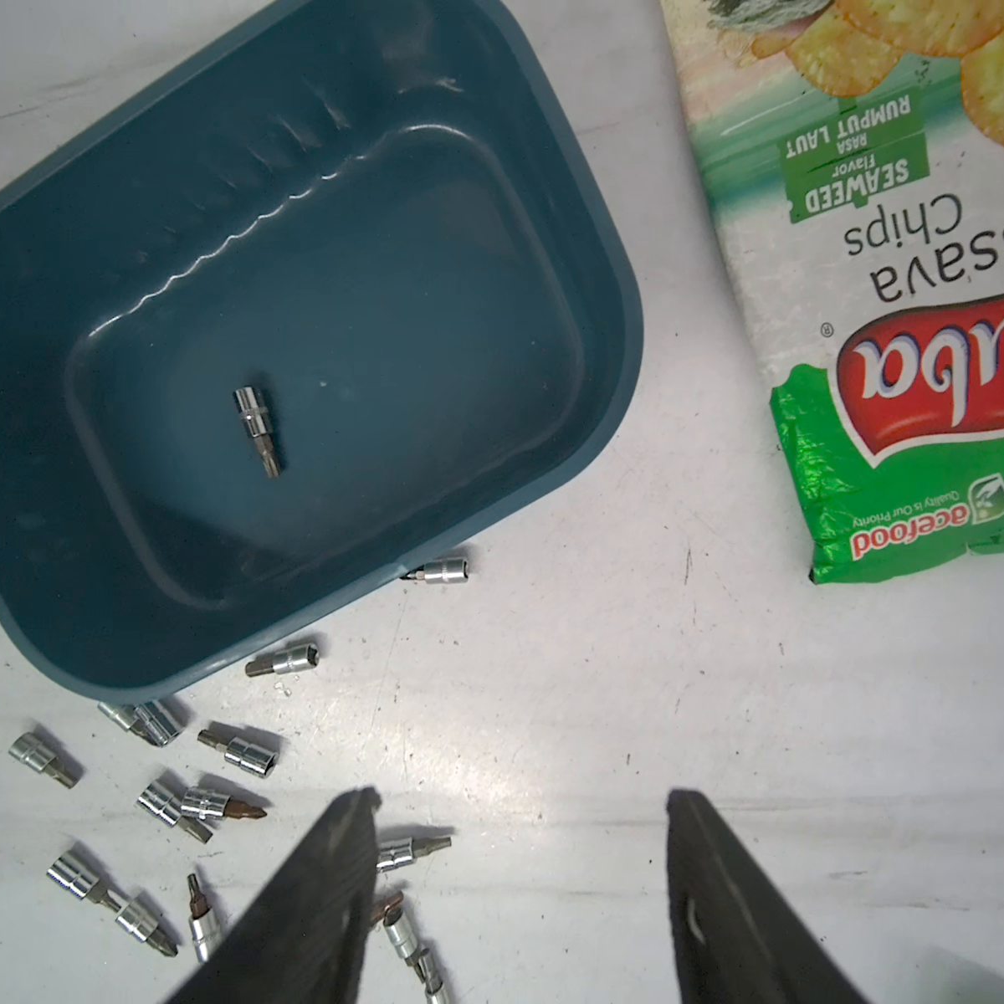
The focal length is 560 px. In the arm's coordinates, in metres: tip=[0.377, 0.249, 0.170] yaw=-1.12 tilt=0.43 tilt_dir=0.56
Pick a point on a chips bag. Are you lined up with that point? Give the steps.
Chips bag: pixel (973, 169)
Going straight down, the gripper lands at: (543, 610)
Gap right in the picture ≈ 0.159 m
Gap up in the picture ≈ 0.163 m
Picture right, in the arm's axes = (cos(yaw), sin(yaw)) = (cos(-1.12), sin(-1.12)) = (0.436, -0.900)
Picture up, in the arm's axes = (-sin(yaw), cos(yaw)) = (0.900, 0.436)
Move = gap right * picture right + gap up * picture up = 0.159 * (0.436, -0.900) + 0.163 * (0.900, 0.436) = (0.216, -0.072) m
New position = tip + move = (0.377, 0.249) + (0.216, -0.072) = (0.593, 0.177) m
Distance to move = sqrt(0.216^2 + (-0.072)^2) = 0.228 m
Lined up (within 0.02 m)? 0.228 >= 0.02, so no
